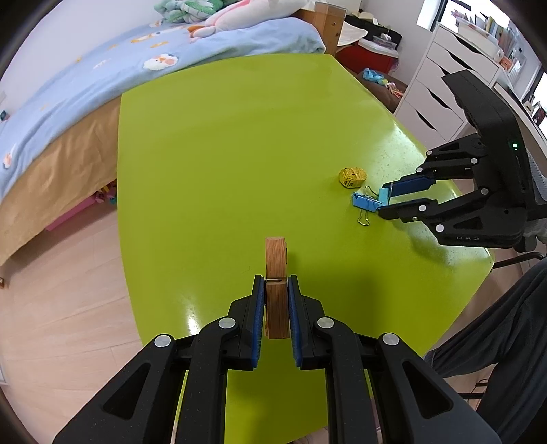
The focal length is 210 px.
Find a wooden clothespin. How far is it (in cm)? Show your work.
Location: (275, 269)
Edges: (276, 236), (277, 339)
Size in pixels = √((277 − 276)² + (339 − 236)²) = 103 px
Real size ≈ 6.0 cm
Distance = focal length × real size / size in pixels = 210 × 6.0 / 103 = 12.2 cm
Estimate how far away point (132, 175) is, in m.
0.201
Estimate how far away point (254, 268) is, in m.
0.167
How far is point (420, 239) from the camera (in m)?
0.191
